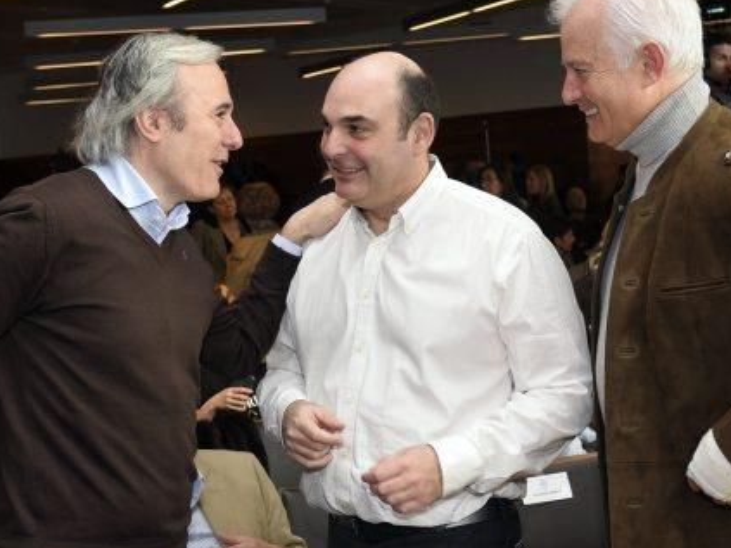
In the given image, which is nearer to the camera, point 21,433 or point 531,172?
point 21,433

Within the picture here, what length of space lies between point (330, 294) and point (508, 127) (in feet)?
47.8

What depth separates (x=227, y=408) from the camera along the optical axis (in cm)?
409

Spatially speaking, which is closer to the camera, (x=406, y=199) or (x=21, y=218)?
(x=21, y=218)

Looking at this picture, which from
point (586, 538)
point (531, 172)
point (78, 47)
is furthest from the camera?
point (78, 47)

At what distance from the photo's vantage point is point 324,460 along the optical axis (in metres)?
2.17

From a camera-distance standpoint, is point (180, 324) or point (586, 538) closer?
point (180, 324)

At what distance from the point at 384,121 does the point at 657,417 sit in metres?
0.66

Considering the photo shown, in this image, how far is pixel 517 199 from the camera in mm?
9294

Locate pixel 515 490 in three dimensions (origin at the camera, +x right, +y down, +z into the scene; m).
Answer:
(0.25, 0.36, 2.28)

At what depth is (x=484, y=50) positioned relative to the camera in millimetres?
16704

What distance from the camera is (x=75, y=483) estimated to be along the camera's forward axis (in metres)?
1.93

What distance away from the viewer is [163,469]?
2.00 m

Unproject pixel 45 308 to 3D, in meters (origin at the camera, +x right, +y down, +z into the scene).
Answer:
(-0.46, 0.05, 1.93)

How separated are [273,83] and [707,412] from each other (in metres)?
16.4

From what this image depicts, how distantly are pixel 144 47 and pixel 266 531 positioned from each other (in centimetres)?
110

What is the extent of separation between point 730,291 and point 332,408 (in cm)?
71

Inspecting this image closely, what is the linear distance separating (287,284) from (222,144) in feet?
1.28

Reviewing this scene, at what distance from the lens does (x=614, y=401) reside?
1.96 metres

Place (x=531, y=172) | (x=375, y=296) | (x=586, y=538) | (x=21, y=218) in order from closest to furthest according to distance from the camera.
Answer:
(x=21, y=218) → (x=375, y=296) → (x=586, y=538) → (x=531, y=172)

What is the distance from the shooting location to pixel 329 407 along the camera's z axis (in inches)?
89.0

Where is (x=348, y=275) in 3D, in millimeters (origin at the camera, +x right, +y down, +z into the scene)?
(-30, 3, 2301)

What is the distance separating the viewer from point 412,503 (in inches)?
79.6
